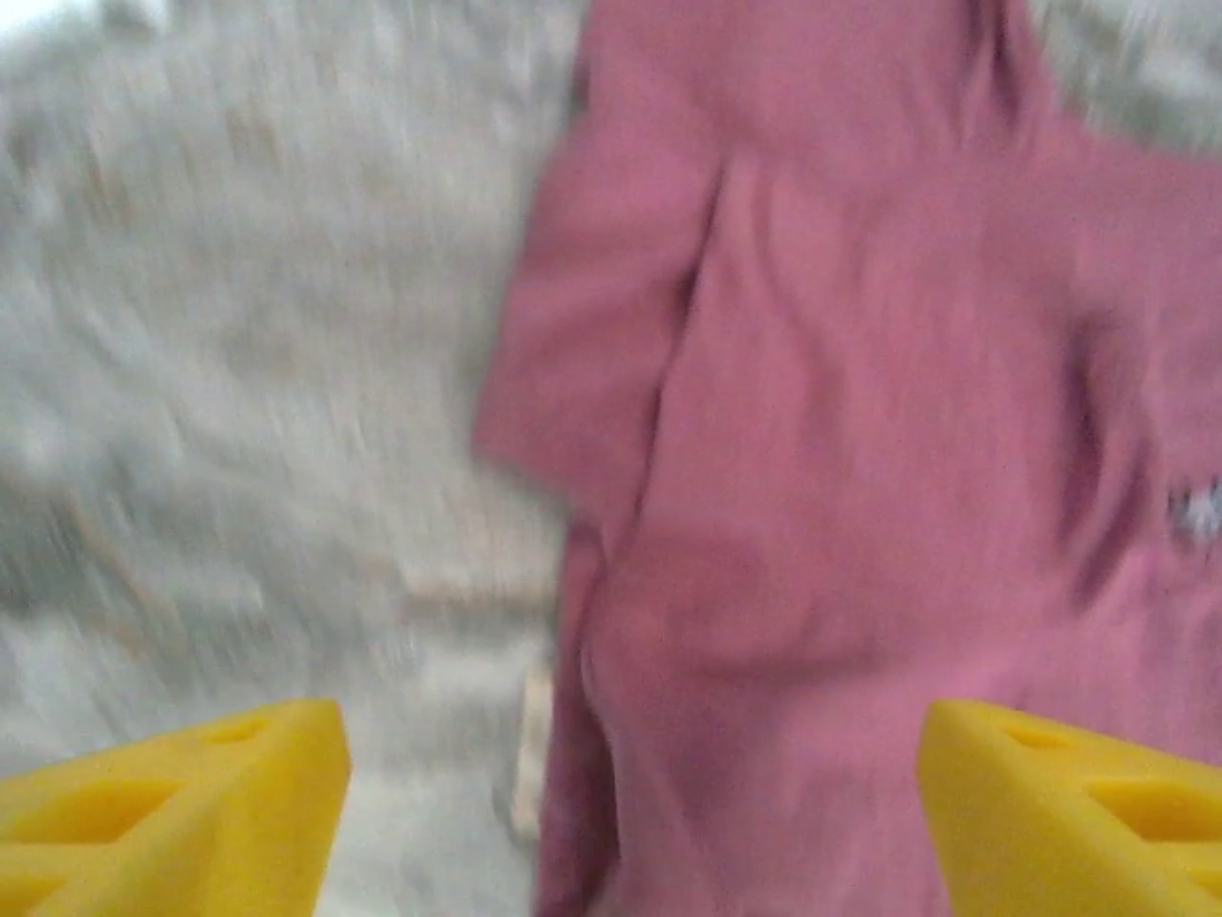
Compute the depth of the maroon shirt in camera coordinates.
240 millimeters
